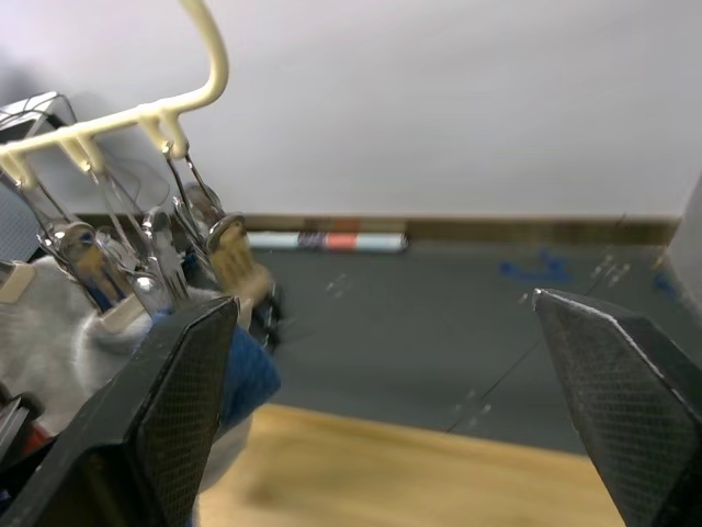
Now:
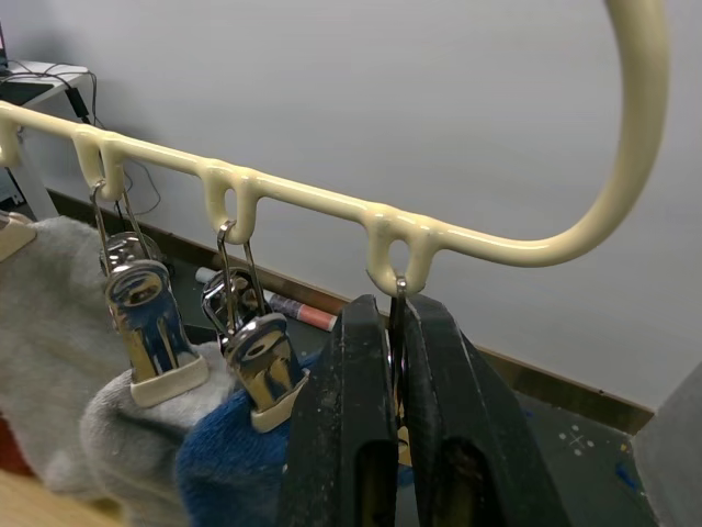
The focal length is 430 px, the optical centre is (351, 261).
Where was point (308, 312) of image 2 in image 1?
[334, 238]
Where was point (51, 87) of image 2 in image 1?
[33, 122]
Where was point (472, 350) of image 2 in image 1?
on the gripper
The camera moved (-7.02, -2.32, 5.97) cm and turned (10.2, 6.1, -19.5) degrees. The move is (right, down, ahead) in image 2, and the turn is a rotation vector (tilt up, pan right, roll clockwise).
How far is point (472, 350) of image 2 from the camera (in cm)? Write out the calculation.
In image 1: it moves with the camera, so can't triangulate
Depth: about 7.6 cm
